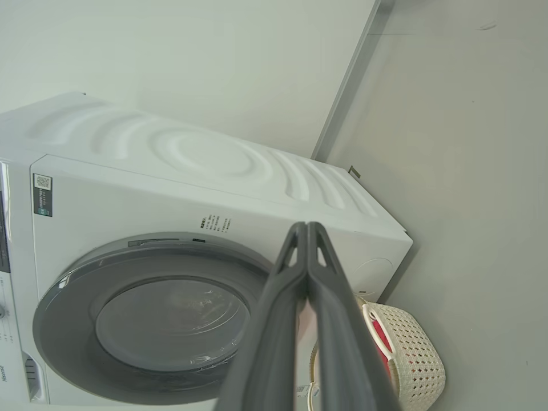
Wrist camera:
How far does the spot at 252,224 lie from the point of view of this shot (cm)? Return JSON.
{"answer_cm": 47.9}
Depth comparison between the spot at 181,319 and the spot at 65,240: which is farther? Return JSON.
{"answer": "spot at 181,319"}
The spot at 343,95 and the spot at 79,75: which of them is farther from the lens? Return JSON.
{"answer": "spot at 343,95"}
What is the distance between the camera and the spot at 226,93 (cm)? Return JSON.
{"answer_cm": 98.8}
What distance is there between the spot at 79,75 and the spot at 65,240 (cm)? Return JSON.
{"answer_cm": 67.8}
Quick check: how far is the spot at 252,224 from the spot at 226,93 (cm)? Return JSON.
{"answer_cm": 66.3}
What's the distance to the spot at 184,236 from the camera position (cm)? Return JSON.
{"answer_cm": 47.5}
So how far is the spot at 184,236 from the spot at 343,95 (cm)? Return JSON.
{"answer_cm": 82.5}
